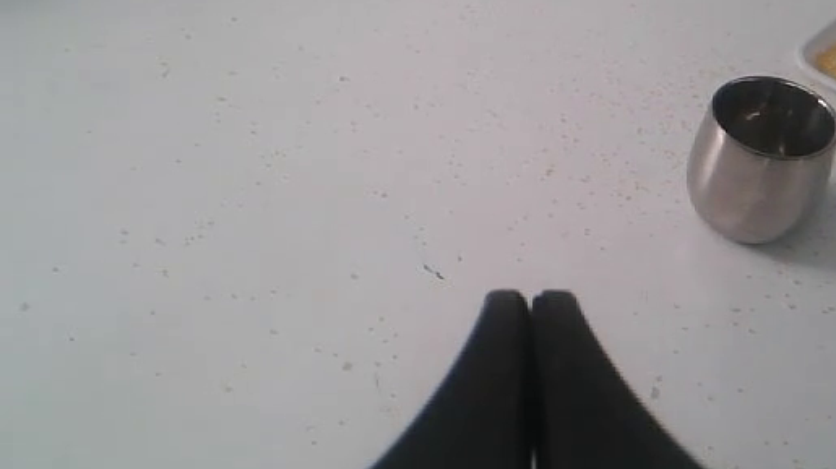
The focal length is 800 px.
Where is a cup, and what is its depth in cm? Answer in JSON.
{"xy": [770, 132], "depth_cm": 46.5}
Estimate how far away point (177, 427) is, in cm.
36.4
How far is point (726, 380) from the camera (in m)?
0.394
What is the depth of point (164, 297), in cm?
41.4
